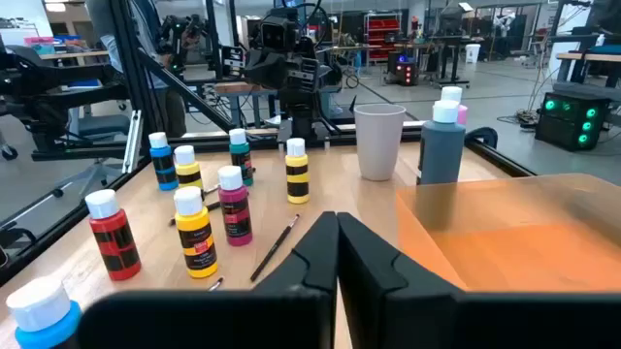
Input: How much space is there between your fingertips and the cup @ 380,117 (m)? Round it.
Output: 0.42 m
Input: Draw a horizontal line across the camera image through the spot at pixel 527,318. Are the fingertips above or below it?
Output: above
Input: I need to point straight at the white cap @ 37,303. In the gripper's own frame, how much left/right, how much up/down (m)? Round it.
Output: left 0.18 m, down 0.09 m
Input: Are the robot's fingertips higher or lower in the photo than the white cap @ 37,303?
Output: higher
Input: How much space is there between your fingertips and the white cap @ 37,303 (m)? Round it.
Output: 0.20 m
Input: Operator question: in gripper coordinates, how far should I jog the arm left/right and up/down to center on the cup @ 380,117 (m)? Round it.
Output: right 0.10 m, down 0.04 m
